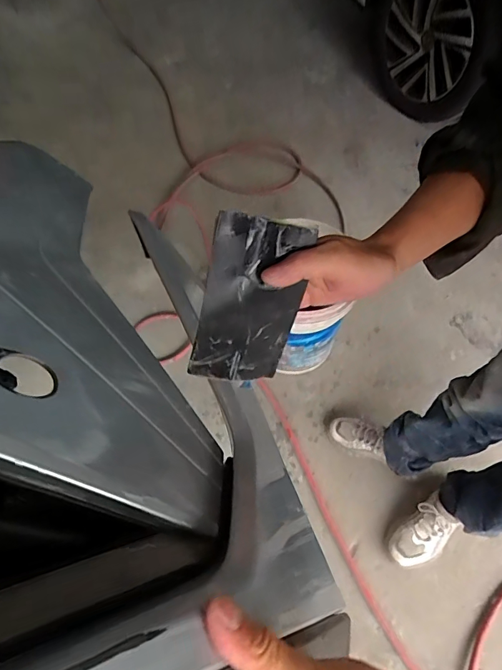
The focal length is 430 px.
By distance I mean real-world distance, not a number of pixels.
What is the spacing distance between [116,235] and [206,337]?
1321 millimetres

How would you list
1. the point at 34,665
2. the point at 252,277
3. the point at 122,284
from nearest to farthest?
1. the point at 34,665
2. the point at 252,277
3. the point at 122,284

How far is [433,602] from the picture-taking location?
97.9 centimetres

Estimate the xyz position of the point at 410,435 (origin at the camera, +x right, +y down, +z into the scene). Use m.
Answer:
(0.353, 0.222, 0.948)

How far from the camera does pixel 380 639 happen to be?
0.965m

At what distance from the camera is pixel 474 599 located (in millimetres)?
982

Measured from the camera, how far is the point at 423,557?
993mm

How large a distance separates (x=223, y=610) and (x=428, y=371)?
120.4 cm

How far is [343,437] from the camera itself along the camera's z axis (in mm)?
1132

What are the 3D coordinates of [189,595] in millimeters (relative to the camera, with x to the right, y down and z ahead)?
(-31, 130, 213)

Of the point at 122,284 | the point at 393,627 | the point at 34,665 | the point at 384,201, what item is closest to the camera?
the point at 34,665

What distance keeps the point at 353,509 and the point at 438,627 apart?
29.6cm

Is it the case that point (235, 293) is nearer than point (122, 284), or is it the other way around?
point (235, 293)

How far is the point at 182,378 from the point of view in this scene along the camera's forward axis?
1241 mm

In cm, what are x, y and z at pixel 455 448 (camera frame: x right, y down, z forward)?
(42.9, 23.8, 89.8)

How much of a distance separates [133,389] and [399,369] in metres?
1.084

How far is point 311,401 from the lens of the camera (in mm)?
1228

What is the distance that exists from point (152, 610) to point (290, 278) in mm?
213

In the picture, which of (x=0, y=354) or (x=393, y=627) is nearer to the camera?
(x=0, y=354)

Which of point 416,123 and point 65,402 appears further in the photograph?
point 416,123

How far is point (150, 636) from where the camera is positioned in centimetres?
17.5

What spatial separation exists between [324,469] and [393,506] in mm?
189

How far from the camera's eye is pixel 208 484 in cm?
32.3
